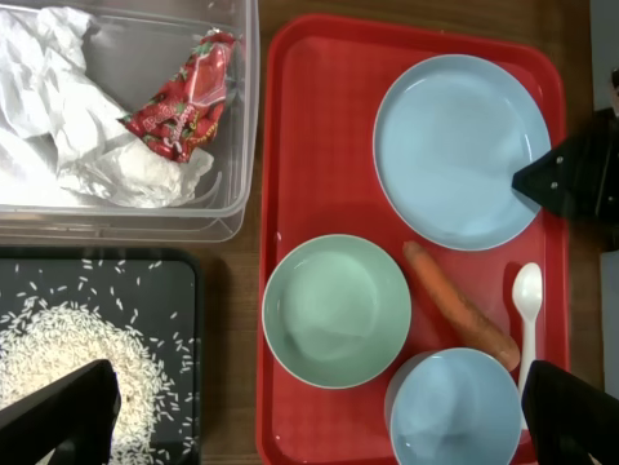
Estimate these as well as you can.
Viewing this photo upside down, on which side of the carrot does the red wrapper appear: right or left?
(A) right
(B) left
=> A
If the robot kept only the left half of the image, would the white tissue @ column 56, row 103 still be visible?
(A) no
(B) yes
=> B
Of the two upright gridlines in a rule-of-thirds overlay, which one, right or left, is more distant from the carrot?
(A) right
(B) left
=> B
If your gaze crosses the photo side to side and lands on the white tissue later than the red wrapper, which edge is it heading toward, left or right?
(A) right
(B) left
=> B
